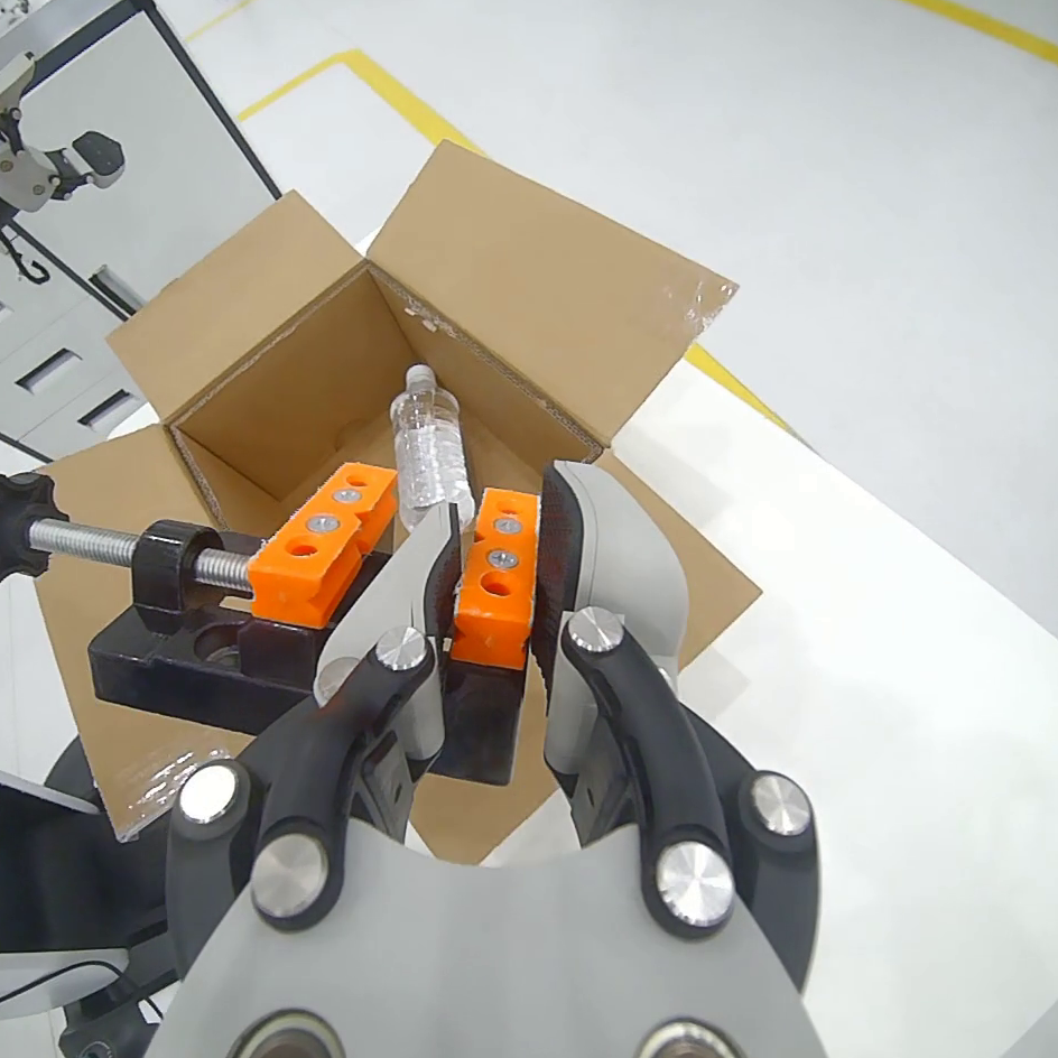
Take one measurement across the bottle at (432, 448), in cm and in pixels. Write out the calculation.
True size ≈ 6.3 cm
Endpoints: (395, 452), (463, 446)
Apparent size = √((463 - 395)² + (452 - 446)²) = 68 px
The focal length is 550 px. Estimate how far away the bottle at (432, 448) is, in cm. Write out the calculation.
Distance from the camera = focal length · true size / apparent size = 550 · 6.3 / 68 = 51.0 cm
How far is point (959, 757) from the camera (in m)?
0.343
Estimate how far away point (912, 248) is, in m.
1.260
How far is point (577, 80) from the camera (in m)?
1.822
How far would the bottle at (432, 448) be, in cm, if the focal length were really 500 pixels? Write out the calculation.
Distance from the camera = focal length · true size / apparent size = 500 · 6.3 / 68 = 46.3 cm
